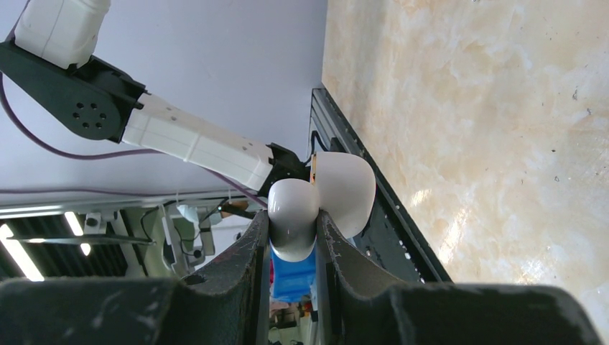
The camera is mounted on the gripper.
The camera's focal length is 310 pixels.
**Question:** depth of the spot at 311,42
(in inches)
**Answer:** 27.0 in

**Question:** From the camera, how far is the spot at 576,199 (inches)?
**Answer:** 6.5 in

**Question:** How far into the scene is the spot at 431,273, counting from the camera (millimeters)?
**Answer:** 311 mm

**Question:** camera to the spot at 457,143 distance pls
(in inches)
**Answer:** 10.1 in

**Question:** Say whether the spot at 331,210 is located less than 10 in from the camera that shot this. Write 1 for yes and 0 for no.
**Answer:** 1

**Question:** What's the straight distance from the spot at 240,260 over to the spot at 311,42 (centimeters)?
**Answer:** 68.0 cm

